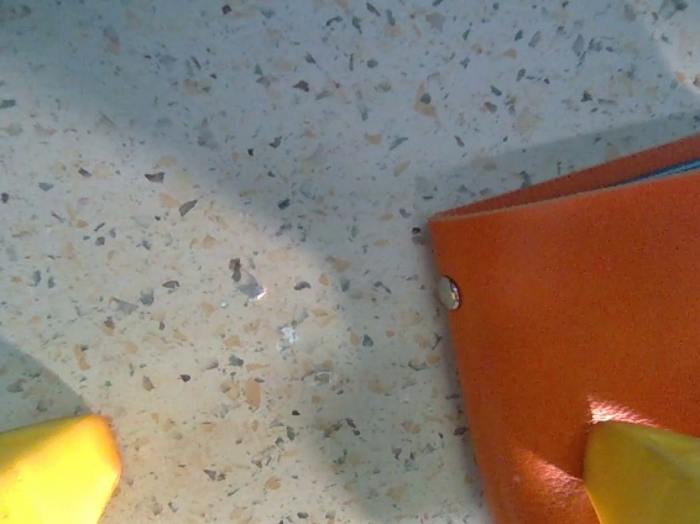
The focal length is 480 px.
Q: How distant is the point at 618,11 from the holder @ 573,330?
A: I'd say 6.3 cm.
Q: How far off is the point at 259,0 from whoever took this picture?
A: Maybe 8.4 cm.
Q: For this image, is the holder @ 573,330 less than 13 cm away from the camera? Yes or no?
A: yes
